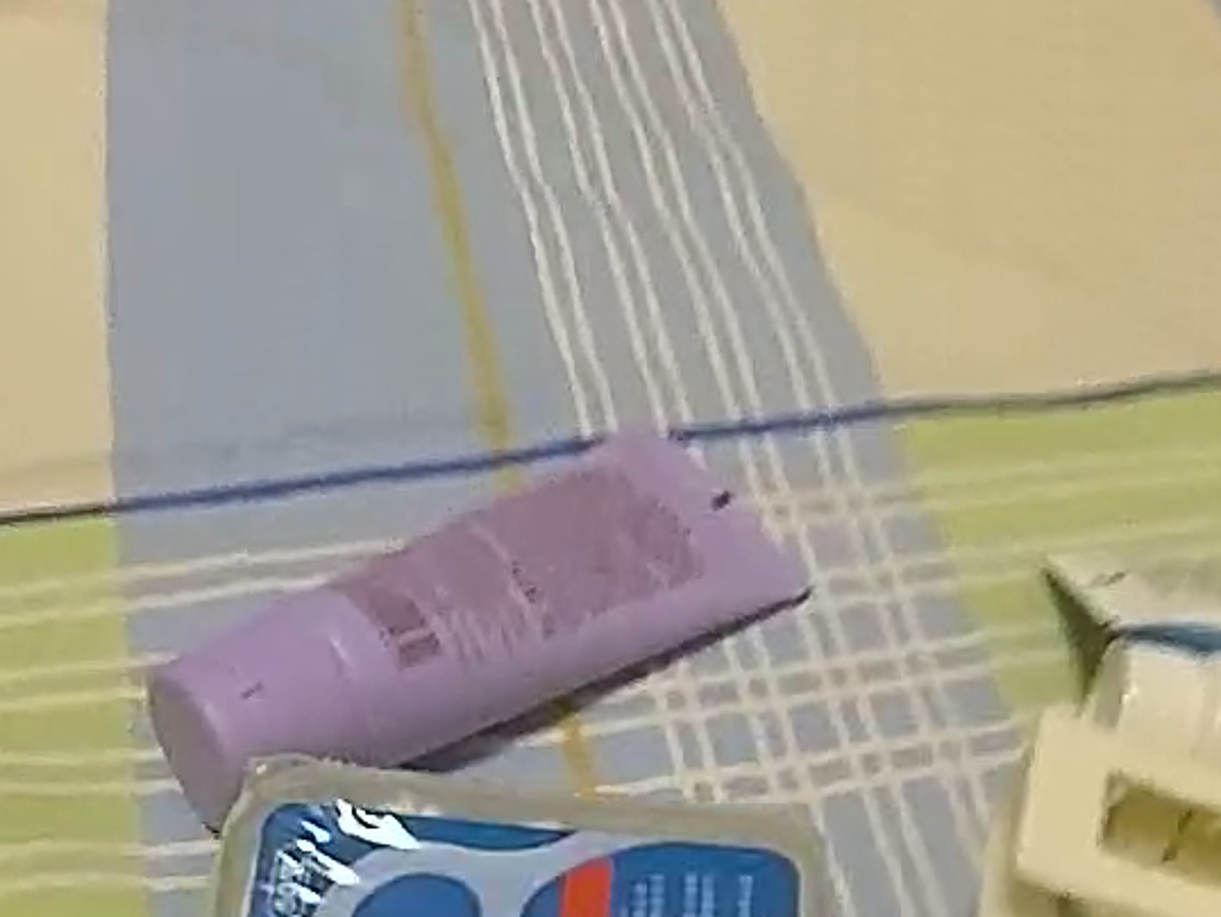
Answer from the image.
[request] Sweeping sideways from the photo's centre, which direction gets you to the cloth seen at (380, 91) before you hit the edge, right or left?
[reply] left
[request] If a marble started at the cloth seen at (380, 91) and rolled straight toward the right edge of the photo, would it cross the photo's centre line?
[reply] yes
